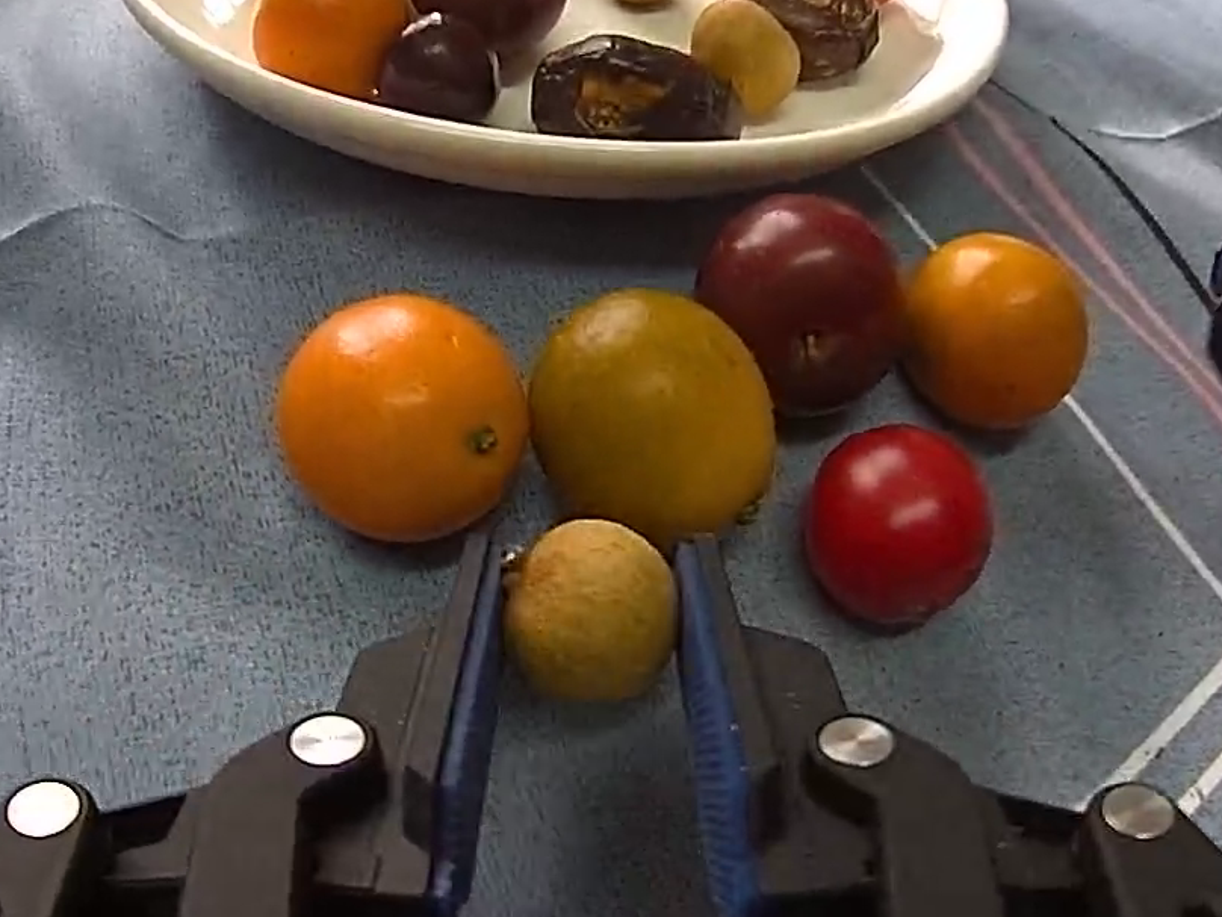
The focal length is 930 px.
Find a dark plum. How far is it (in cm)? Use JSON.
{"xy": [802, 300], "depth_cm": 15.1}
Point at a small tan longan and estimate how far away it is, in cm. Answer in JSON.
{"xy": [590, 607], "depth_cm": 10.9}
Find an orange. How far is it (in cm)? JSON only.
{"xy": [401, 416], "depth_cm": 12.5}
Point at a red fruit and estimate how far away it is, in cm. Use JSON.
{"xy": [899, 522], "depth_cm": 13.3}
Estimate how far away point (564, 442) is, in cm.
13.7
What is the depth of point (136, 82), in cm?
21.5
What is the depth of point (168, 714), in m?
0.12
